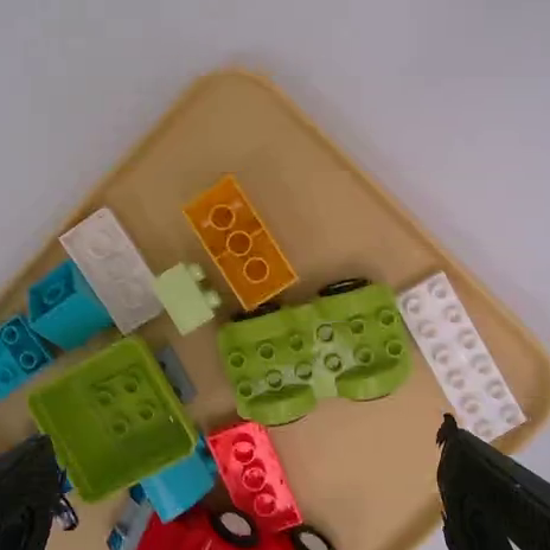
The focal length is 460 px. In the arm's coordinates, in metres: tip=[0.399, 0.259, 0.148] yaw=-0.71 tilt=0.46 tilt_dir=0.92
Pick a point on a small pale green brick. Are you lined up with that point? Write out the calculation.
Small pale green brick: pixel (191, 305)
Spot straight below the gripper: (257, 356)
Gap right in the image ≈ -0.033 m
Gap up in the image ≈ 0.027 m
Image right, in the arm's axes = (cos(yaw), sin(yaw)) = (cos(-0.71), sin(-0.71)) = (0.758, -0.652)
Image up, in the arm's axes = (-sin(yaw), cos(yaw)) = (0.652, 0.758)
Move = gap right × image right + gap up × image up = -0.033 × (0.758, -0.652) + 0.027 × (0.652, 0.758) = (-0.007, 0.042) m
New position = tip + move = (0.399, 0.259) + (-0.007, 0.042) = (0.392, 0.301) m
Length of the move = √((-0.007)² + 0.042²) = 0.043 m
Lined up (within 0.02 m)? 0.043 ≥ 0.02, so no
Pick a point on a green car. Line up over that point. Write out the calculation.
Green car: pixel (338, 344)
Spot straight below the gripper: (257, 356)
Gap right in the image ≈ 0.042 m
Gap up in the image ≈ 0.005 m
Image right, in the arm's axes = (cos(yaw), sin(yaw)) = (cos(-0.71), sin(-0.71)) = (0.758, -0.652)
Image up, in the arm's axes = (-sin(yaw), cos(yaw)) = (0.652, 0.758)
Move = gap right × image right + gap up × image up = 0.042 × (0.758, -0.652) + 0.005 × (0.652, 0.758) = (0.035, -0.024) m
New position = tip + move = (0.399, 0.259) + (0.035, -0.024) = (0.434, 0.235) m
Length of the move = √(0.035² + (-0.024)²) = 0.042 m
Already lined up (within 0.02 m)? 0.042 ≥ 0.02, so no
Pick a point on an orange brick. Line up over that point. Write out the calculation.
Orange brick: pixel (235, 237)
Spot straight below the gripper: (257, 356)
Gap right in the image ≈ -0.012 m
Gap up in the image ≈ 0.061 m
Image right, in the arm's axes = (cos(yaw), sin(yaw)) = (cos(-0.71), sin(-0.71)) = (0.758, -0.652)
Image up, in the arm's axes = (-sin(yaw), cos(yaw)) = (0.652, 0.758)
Move = gap right × image right + gap up × image up = -0.012 × (0.758, -0.652) + 0.061 × (0.652, 0.758) = (0.031, 0.054) m
New position = tip + move = (0.399, 0.259) + (0.031, 0.054) = (0.430, 0.313) m
Length of the move = √(0.031² + 0.054²) = 0.062 m
Already lined up (within 0.02 m)? 0.062 ≥ 0.02, so no
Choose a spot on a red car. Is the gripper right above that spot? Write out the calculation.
Red car: pixel (202, 539)
Spot straight below the gripper: (257, 356)
Gap right in the image ≈ -0.029 m
Gap up in the image ≈ -0.092 m
Image right, in the arm's axes = (cos(yaw), sin(yaw)) = (cos(-0.71), sin(-0.71)) = (0.758, -0.652)
Image up, in the arm's axes = (-sin(yaw), cos(yaw)) = (0.652, 0.758)
Move = gap right × image right + gap up × image up = -0.029 × (0.758, -0.652) + (-0.092) × (0.652, 0.758) = (-0.082, -0.051) m
New position = tip + move = (0.399, 0.259) + (-0.082, -0.051) = (0.317, 0.208) m
Length of the move = √((-0.082)² + (-0.051)²) = 0.097 m
Lined up (within 0.02 m)? 0.097 ≥ 0.02, so no
